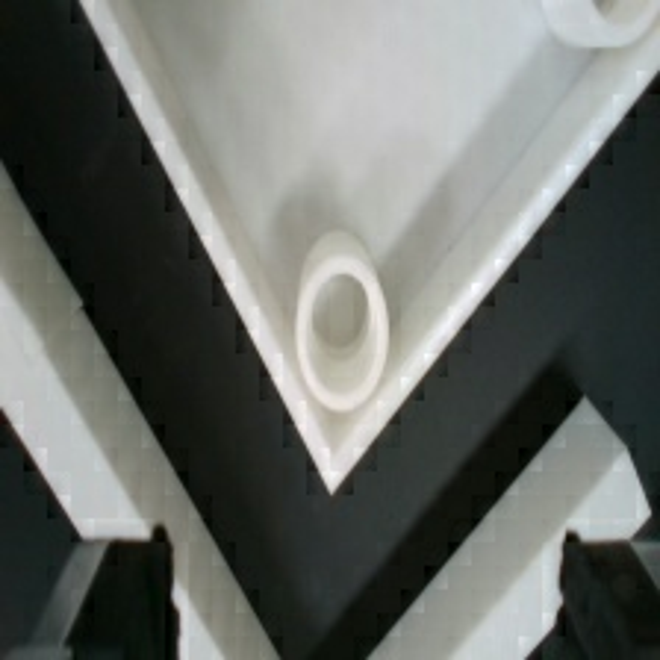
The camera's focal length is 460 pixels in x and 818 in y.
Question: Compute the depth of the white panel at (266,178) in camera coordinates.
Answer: 18.4 cm

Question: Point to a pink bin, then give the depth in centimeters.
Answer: no pink bin in view

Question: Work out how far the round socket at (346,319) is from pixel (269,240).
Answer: 3.6 cm

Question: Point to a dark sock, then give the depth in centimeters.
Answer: not visible

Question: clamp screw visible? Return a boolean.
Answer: false

